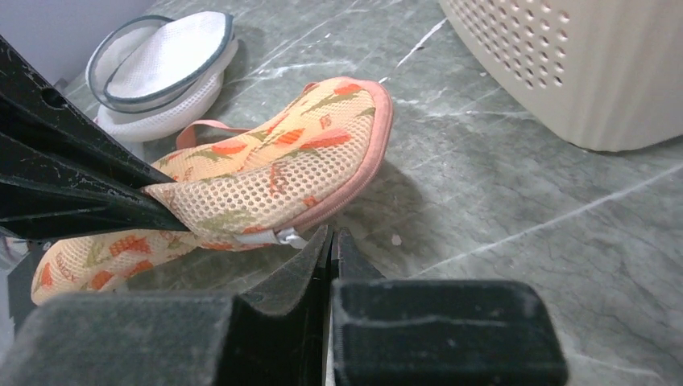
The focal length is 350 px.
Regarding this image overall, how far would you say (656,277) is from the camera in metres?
0.175

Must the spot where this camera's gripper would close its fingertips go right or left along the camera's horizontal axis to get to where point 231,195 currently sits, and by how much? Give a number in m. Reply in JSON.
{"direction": "left", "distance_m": 0.045}

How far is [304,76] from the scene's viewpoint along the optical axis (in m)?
0.349

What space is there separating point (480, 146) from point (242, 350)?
235mm

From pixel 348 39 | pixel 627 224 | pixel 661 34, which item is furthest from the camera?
pixel 348 39

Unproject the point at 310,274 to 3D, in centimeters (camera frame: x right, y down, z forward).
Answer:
(-1.0, 2.1, 9.0)

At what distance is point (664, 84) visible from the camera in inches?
5.73

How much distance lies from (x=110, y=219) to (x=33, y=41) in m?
0.585

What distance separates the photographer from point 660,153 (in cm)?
19.8

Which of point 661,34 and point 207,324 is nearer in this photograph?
point 207,324

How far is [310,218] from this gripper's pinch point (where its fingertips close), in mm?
14

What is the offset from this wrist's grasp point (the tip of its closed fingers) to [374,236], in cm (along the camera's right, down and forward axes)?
(2.5, 1.3, 9.7)

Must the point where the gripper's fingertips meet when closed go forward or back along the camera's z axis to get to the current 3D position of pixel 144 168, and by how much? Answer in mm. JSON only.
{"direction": "forward", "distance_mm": 20}

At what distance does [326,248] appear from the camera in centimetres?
11.3

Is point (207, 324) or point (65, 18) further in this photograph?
point (65, 18)

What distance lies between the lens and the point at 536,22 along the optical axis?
0.160 metres

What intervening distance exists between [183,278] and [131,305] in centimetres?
30.1

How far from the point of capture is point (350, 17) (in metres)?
0.361

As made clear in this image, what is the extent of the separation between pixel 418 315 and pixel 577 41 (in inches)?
6.43

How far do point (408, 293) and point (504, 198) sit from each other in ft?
0.690

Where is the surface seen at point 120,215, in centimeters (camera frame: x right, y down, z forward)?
(-11.3, 1.2, 17.1)

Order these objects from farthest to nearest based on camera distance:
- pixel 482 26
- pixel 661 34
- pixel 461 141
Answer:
1. pixel 461 141
2. pixel 482 26
3. pixel 661 34

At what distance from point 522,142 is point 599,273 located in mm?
92

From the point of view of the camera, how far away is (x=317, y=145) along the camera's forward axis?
16.8 cm

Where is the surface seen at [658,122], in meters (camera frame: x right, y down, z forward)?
(0.154, -0.034, 0.172)

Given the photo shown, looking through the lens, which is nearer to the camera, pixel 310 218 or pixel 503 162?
pixel 310 218

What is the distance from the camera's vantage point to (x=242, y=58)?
0.409 meters
